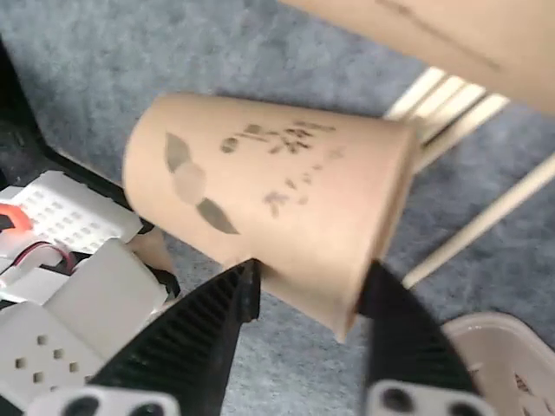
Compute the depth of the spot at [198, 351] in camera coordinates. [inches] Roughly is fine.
4

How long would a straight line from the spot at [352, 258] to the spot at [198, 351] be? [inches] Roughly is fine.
2

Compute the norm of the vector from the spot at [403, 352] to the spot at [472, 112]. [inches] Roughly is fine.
4

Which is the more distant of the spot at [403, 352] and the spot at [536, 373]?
spot at [536, 373]

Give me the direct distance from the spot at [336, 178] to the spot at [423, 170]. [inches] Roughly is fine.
2

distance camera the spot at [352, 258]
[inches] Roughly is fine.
5

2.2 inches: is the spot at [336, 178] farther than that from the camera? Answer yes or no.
Yes.

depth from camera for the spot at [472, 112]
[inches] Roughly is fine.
5

